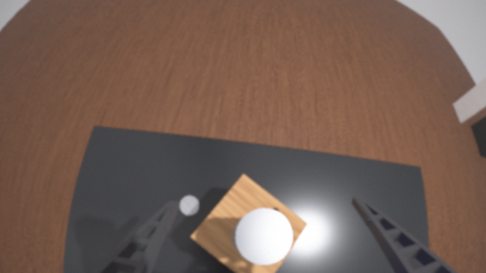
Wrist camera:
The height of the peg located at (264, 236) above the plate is 6.0 centimeters.
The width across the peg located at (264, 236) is 3.7 centimeters.
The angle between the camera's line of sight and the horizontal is 62°.
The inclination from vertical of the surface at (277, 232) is 90°.
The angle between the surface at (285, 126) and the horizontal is 0°.
